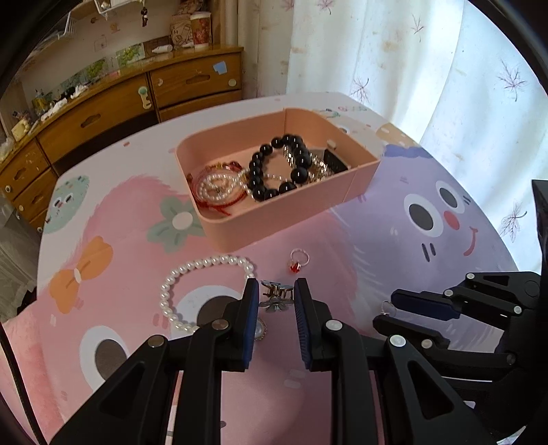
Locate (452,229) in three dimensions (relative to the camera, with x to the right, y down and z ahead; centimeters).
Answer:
(24.0, -0.3, 20.5)

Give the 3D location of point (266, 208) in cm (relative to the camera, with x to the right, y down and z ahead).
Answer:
(-0.5, -1.7, 15.1)

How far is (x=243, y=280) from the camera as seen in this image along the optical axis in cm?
16.3

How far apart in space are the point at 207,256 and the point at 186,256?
0.060 ft

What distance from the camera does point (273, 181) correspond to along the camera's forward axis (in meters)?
0.222

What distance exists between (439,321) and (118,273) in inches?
12.20

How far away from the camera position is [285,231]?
0.622 ft

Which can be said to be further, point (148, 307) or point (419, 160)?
point (419, 160)

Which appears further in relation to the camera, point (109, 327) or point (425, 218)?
point (425, 218)

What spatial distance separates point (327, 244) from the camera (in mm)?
185

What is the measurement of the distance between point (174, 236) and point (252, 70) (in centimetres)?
71.4

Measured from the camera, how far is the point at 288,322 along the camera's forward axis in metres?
0.146

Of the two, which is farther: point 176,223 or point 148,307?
point 176,223

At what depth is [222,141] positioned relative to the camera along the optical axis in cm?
22.4

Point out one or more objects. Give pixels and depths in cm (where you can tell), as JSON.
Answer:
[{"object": "black bead bracelet", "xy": [274, 168]}, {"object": "pearl bracelet", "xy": [202, 277]}, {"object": "pink tray", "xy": [291, 219], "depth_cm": 18.3}, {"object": "small silver flower clip", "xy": [276, 297], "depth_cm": 14.3}, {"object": "red-stone ring", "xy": [299, 261]}]

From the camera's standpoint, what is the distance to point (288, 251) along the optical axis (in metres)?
0.179

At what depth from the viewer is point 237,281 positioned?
0.533ft

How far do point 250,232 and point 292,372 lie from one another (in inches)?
4.39
